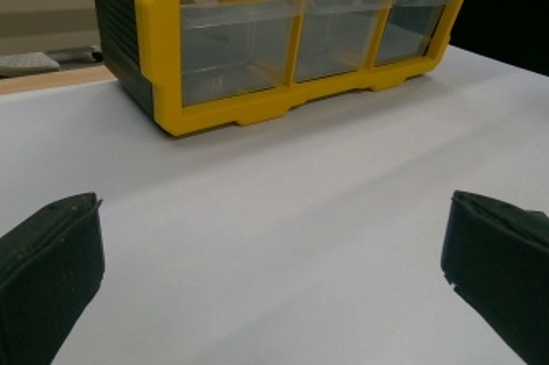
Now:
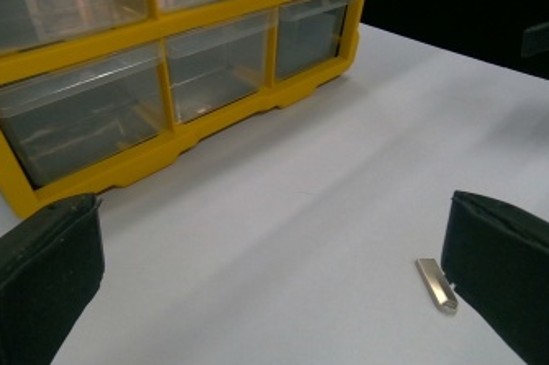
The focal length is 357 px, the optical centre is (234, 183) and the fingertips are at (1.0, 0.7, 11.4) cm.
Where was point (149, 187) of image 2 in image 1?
[263, 130]
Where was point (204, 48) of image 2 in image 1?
[334, 11]
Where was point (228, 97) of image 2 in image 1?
[334, 69]
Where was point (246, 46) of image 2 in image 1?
[350, 32]
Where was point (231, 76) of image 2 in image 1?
[329, 58]
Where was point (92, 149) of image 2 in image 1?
[219, 89]
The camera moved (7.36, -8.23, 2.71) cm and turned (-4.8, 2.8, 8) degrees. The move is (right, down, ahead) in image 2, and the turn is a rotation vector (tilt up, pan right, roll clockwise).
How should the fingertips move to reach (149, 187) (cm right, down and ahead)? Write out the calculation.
In image 1: (263, 130)
Lens distortion: small
Corrected for the turn = (263, 130) rotated by (4.8, -2.8, -8) degrees = (236, 97)
Parallax in y = 97 - 187 = -90 px
Pixels from centre = 97 - 183 = -86 px
Depth = (focal length * move down - pixels from centre * move ahead) / parallax = (357 * (-8.23) - (-86) * 2.71) / (-90) = (-2938.11 - (-233.06)) / (-90) = -2705.05 / (-90) = 30.1 cm
Right of the camera = (x - centre x) * depth / focal length = (149 - 234) * 30.1 / 357 = -7.2 cm
Down from the camera = (y - centre y) * depth / focal length = (187 - 183) * 30.1 / 357 = 0.3 cm
Offset = (right, down, depth) - fingertips = (-7.2, 0.3, 30.1) - (1.0, 0.7, 11.4) = (-8.2, -0.4, 18.7) cm
Would the fingertips close on that exact spot? no
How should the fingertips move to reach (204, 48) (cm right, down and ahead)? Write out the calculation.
In image 1: (334, 11)
Lens distortion: small
Corrected for the turn = (334, 11) rotated by (4.8, -2.8, -8) degrees = (292, -37)
Parallax in x = 292 - 204 = 88 px
Pixels from centre = 292 - 234 = 58 px
Depth = (focal length * move right - pixels from centre * move ahead) / parallax = (357 * 7.36 - 58 * 2.71) / 88 = (2627.52 - 157.18) / 88 = 2470.34 / 88 = 28.1 cm
Right of the camera = (x - centre x) * depth / focal length = (204 - 234) * 28.1 / 357 = -2.4 cm
Down from the camera = (y - centre y) * depth / focal length = (48 - 183) * 28.1 / 357 = -10.6 cm
Offset = (right, down, depth) - fingertips = (-2.4, -10.6, 28.1) - (1.0, 0.7, 11.4) = (-3.4, -11.3, 16.7) cm
Would the fingertips close on that exact spot? no
